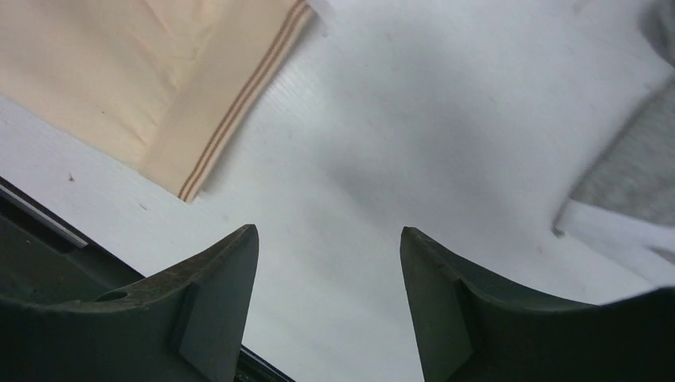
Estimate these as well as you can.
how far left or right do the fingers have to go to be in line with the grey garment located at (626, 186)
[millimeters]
160 mm to the right

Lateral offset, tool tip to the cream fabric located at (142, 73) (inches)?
4.1 in to the left

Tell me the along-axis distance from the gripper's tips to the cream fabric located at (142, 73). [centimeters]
9.1 cm

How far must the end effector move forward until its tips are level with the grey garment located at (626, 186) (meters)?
0.037 m

